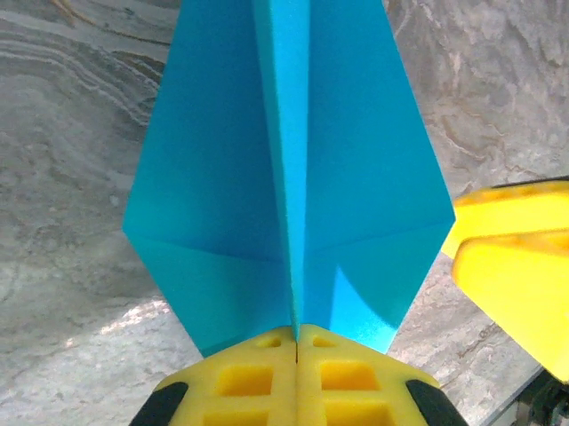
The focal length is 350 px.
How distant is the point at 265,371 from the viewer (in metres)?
0.07

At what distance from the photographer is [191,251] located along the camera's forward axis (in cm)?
9.1

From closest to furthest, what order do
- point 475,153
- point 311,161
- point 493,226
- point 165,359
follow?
point 311,161
point 165,359
point 493,226
point 475,153

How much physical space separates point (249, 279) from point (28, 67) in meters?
0.07

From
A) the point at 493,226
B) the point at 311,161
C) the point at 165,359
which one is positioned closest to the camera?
the point at 311,161

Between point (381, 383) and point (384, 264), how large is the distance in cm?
3.6

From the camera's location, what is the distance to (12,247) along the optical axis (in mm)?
87

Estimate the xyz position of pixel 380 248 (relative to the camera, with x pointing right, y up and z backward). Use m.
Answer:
(0.024, -0.009, -0.092)

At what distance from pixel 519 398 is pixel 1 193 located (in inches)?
16.36

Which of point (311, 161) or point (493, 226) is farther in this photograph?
point (493, 226)

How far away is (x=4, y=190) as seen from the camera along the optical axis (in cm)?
8.3

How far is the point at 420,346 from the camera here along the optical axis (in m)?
0.21

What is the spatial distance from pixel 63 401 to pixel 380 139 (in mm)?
116

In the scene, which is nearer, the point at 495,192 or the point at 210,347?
the point at 210,347

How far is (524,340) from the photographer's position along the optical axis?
0.314 ft

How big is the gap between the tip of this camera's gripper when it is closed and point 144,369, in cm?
5.5

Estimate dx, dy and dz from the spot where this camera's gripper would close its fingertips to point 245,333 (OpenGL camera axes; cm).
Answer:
(-1.3, 0.2, -0.2)

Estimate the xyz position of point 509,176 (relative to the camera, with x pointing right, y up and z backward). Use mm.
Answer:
(144, 24, -226)

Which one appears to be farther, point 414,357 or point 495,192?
point 414,357

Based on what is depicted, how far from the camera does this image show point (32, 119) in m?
0.08

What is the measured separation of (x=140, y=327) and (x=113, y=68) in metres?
0.08

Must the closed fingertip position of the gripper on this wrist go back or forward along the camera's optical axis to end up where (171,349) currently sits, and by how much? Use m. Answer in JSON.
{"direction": "forward", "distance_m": 0.024}

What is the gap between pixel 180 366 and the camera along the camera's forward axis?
12.0 cm

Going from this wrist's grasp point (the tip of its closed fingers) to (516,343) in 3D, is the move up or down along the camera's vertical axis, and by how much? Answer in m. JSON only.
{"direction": "down", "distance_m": 0.076}

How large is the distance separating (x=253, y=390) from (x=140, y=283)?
0.05m

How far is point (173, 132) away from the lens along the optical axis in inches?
3.44

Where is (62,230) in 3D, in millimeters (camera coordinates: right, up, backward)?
(-60, -4, -92)
